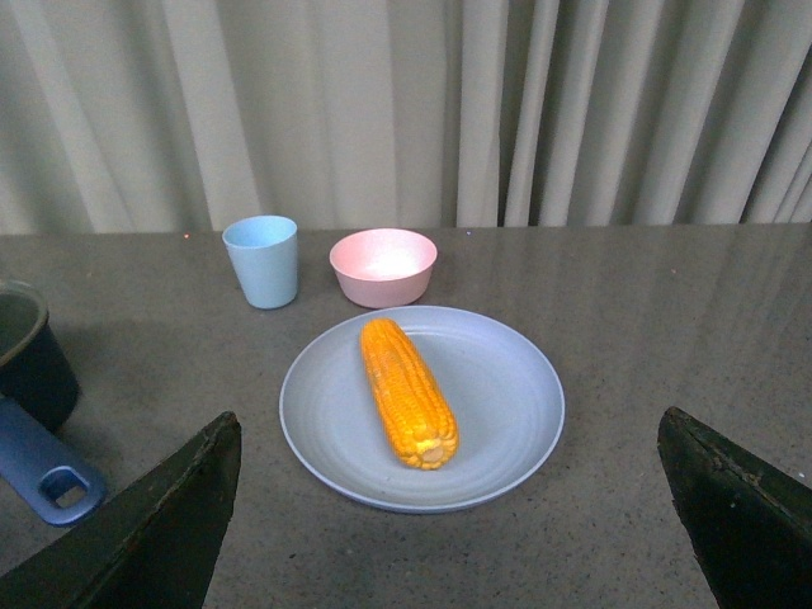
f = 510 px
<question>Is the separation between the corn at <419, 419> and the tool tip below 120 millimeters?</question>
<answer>No.</answer>
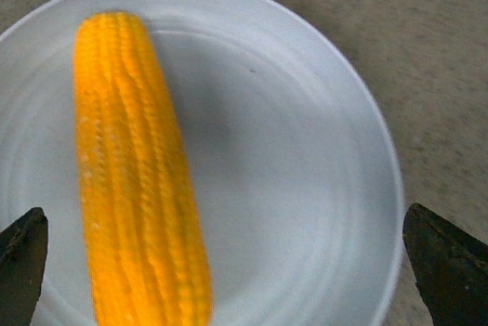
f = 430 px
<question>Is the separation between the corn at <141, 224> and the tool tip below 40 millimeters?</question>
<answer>No.</answer>
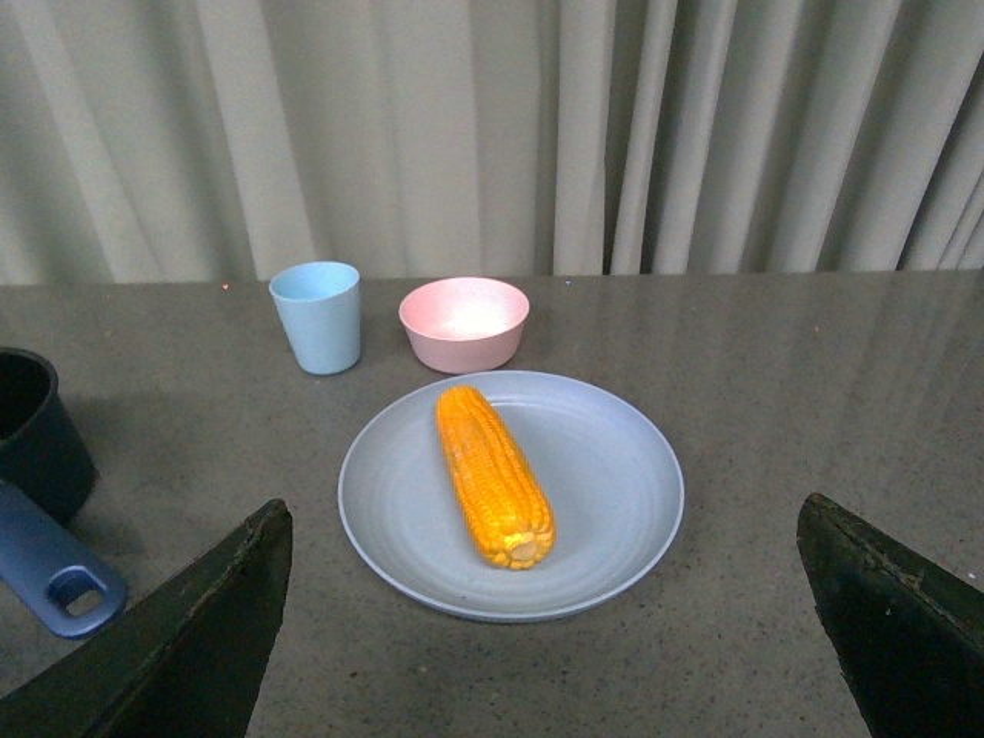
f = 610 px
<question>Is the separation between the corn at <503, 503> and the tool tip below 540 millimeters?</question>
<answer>Yes.</answer>
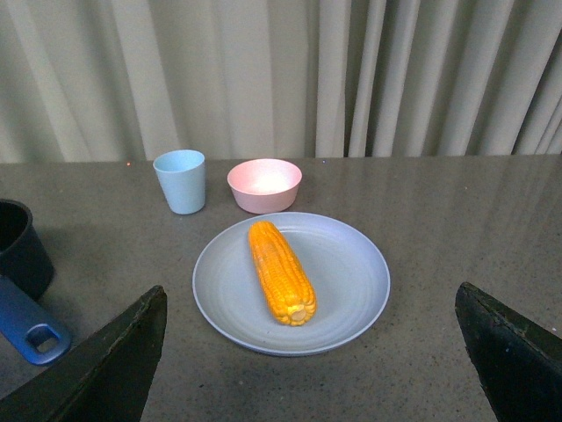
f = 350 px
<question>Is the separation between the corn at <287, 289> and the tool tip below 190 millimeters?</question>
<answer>No.</answer>
